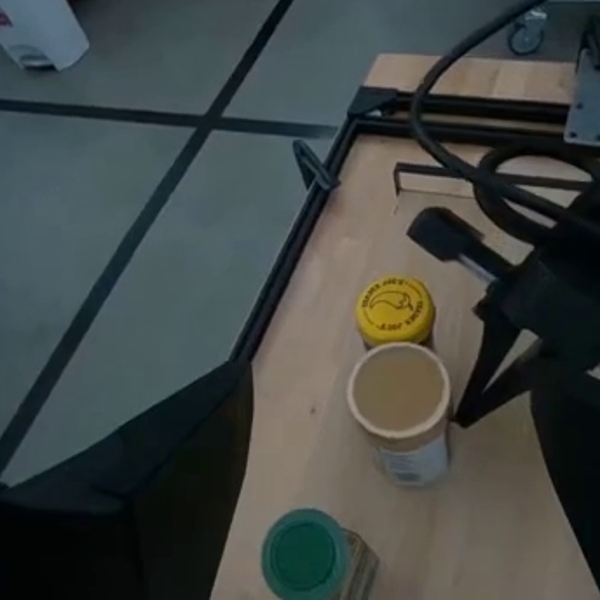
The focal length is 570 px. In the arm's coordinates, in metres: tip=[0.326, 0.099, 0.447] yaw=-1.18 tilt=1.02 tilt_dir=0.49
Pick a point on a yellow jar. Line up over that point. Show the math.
Yellow jar: at (393, 309)
Spot straight below the gripper: below the picture
Error right in the picture ≈ -0.012 m
Error up in the picture ≈ 0.153 m
Picture right, in the arm's axes = (cos(yaw), sin(yaw)) = (cos(-1.18), sin(-1.18)) = (0.381, -0.925)
Picture up, in the arm's axes = (-sin(yaw), cos(yaw)) = (0.925, 0.381)
Move = error right * picture right + error up * picture up = -0.012 * (0.381, -0.925) + 0.153 * (0.925, 0.381) = (0.137, 0.069) m
Target = tip + move = (0.326, 0.099) + (0.137, 0.069) = (0.463, 0.168) m
Distance to move = sqrt(0.137^2 + 0.069^2) = 0.153 m
Lined up to begin with (within 0.02 m)? 0.153 >= 0.02, so no
